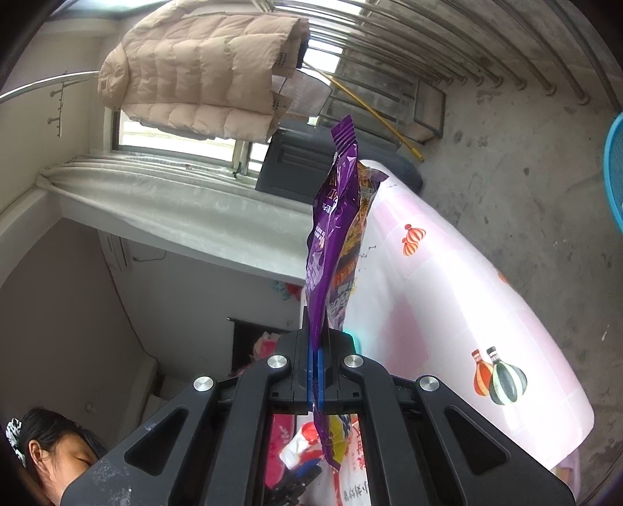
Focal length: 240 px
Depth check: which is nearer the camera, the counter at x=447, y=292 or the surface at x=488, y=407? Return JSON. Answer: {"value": "surface at x=488, y=407"}
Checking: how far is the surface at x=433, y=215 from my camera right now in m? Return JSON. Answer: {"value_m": 0.311}
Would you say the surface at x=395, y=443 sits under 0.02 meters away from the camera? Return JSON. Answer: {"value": false}
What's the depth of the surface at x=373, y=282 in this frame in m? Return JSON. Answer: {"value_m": 0.363}
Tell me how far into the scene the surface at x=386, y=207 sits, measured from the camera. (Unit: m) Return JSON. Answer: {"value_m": 0.388}
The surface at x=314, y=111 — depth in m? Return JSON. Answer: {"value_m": 1.210}
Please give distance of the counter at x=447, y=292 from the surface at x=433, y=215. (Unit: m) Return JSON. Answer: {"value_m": 0.150}
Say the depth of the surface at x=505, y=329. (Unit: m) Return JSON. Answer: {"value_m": 0.135}
